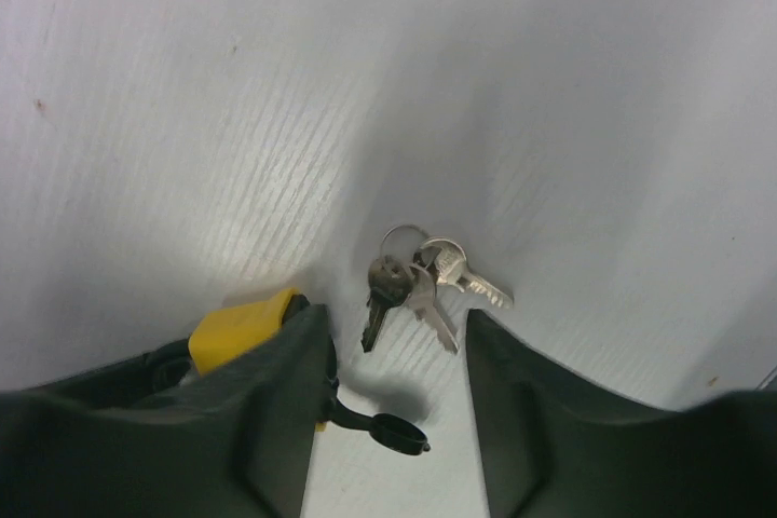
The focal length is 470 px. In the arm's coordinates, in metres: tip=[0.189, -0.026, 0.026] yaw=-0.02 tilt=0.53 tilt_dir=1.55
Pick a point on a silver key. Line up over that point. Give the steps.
Silver key: pixel (423, 304)
Where the gripper would land: (397, 287)
Offset right in the picture ~ 0.010 m
Offset up in the picture ~ -0.008 m
Picture right, in the arm's axes = (cos(yaw), sin(yaw)) = (cos(-0.02), sin(-0.02)) = (1.000, -0.020)
Picture up, in the arm's axes = (-sin(yaw), cos(yaw)) = (0.020, 1.000)
Move = offset right * picture right + offset up * picture up = 0.010 * (1.000, -0.020) + (-0.008) * (0.020, 1.000) = (0.010, -0.008) m
Goal = tip + move = (0.189, -0.026) + (0.010, -0.008) = (0.199, -0.034) m
Distance to move = sqrt(0.010**2 + (-0.008)**2) = 0.013 m
Lined up already (within 0.02 m)? 0.013 < 0.02, so yes
